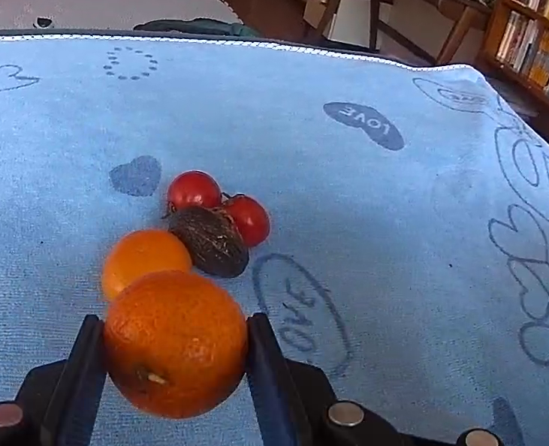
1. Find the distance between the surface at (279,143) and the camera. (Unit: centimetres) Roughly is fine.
Maybe 33 cm.
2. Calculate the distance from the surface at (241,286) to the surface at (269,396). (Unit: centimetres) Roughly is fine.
Somewhere around 13 cm.
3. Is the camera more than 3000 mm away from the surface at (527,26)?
no
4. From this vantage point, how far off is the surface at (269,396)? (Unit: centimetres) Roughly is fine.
It's 9 cm away.
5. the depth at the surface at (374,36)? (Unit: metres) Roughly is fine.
2.81 m from the camera.
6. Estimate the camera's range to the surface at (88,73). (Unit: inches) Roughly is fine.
The camera is 13 in from the surface at (88,73).
